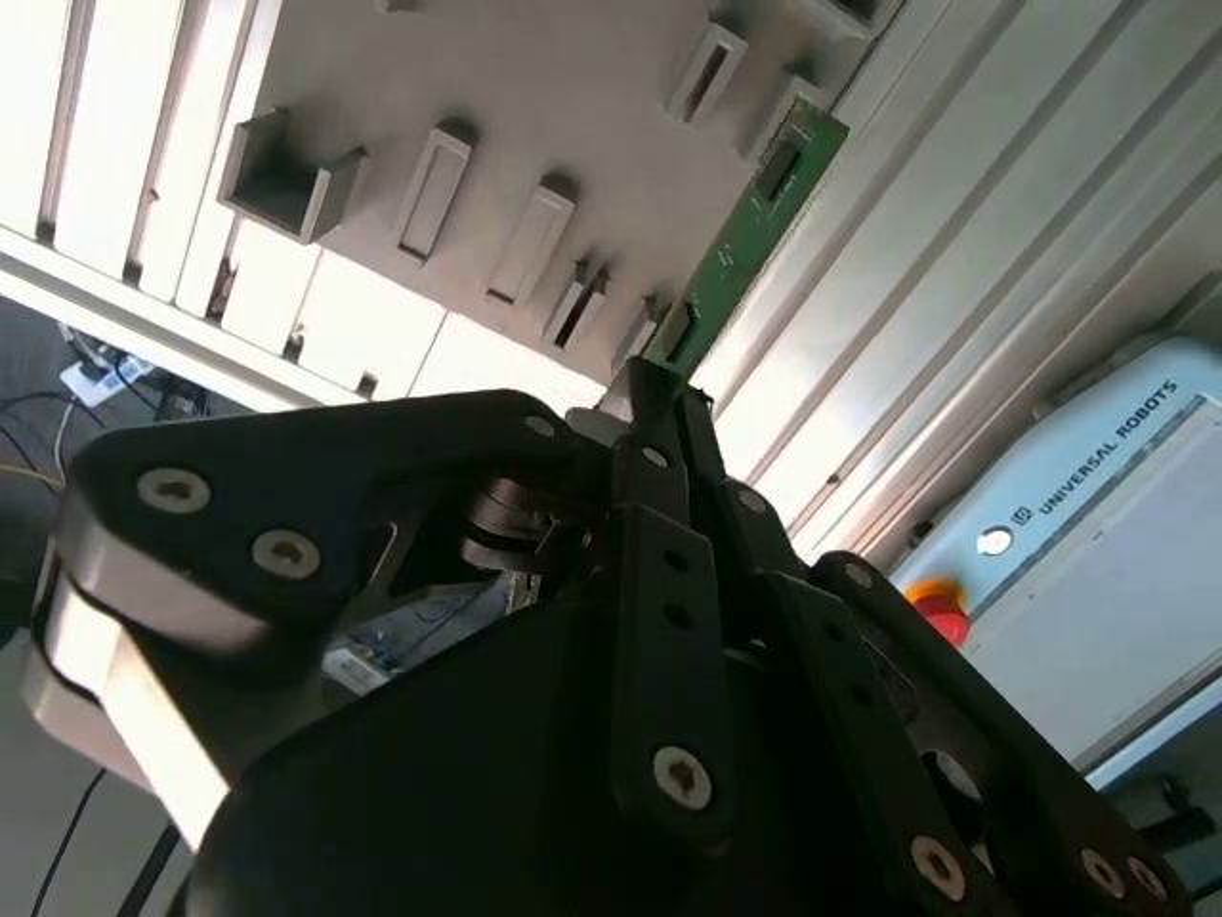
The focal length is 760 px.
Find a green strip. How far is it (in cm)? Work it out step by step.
Pixel: (808, 142)
Endpoints: (669, 366), (824, 114)
Size in the image = sqrt((824 - 669)**2 + (366 - 114)**2) = 296 px
Physical size ~ 6.0 cm
Depth = focal length * physical size / size in the image = 760 * 6.0 / 296 = 15.4 cm
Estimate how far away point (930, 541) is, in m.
0.383
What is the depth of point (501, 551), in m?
0.113
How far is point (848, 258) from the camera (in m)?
0.343
